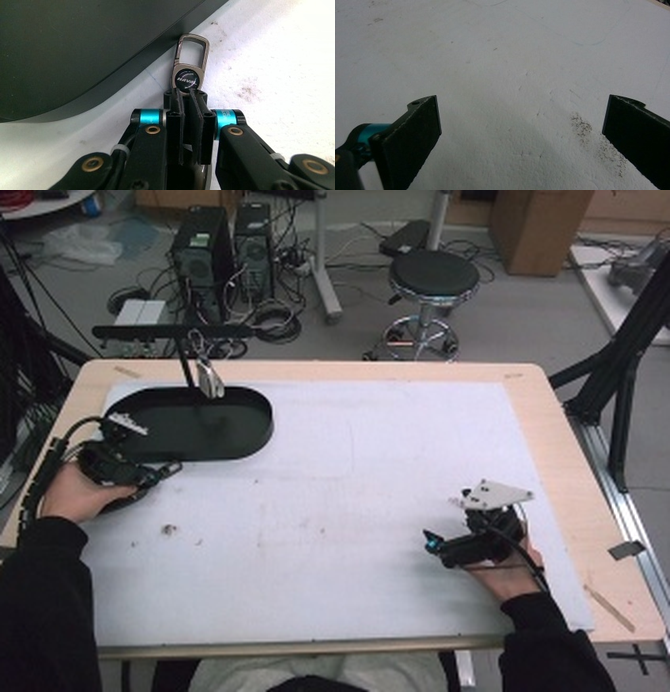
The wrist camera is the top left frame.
Input: What's the range from the camera to the grey metal key clip at (x=187, y=79)?
Output: 4 inches
Input: Which one is less deep in the scene, the surface at (x=291, y=112) or the surface at (x=76, y=176)?
Output: the surface at (x=76, y=176)
Input: Does the gap between the lens and the surface at (x=317, y=14) exceed 2.8 inches?
Output: yep
Input: Say the depth of the surface at (x=34, y=155).
Output: 4 inches
Input: Which is the more faraway one, the surface at (x=293, y=123) or the surface at (x=149, y=47)?
Output: the surface at (x=293, y=123)
Input: What is the depth value of the surface at (x=271, y=123)?
Output: 5 inches
